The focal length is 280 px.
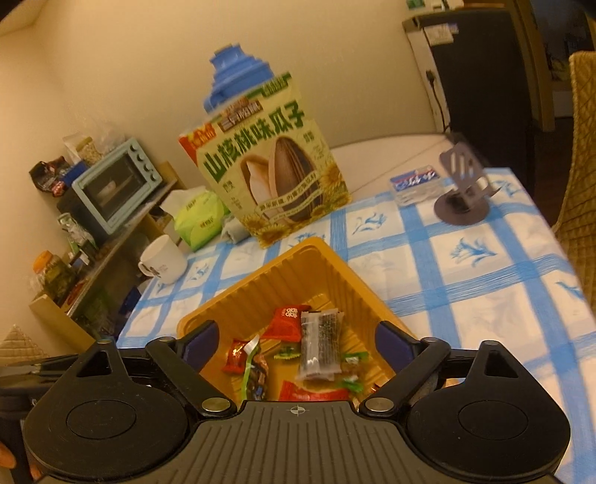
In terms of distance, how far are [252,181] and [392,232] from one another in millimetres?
229

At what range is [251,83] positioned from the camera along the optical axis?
16.89 inches

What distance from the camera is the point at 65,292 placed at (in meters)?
0.830

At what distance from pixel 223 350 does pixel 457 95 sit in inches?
32.11

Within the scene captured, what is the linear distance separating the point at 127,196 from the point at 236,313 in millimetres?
1111

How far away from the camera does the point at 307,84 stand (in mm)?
918

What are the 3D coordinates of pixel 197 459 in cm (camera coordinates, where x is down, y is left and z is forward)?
(3.7, 1.8, 3.9)

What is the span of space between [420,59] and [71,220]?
1.495 m

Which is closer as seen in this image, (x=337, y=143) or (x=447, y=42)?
(x=447, y=42)

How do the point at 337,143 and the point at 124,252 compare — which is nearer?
the point at 337,143

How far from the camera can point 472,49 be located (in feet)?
1.540

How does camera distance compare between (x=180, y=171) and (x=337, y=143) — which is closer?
(x=337, y=143)

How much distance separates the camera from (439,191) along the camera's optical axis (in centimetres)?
39.1

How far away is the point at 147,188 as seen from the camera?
3.949ft

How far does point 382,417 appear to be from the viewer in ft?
0.176

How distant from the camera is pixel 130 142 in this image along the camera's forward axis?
110.5 cm

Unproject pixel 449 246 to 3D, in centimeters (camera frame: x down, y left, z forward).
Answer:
(-1.5, -19.4, 31.8)
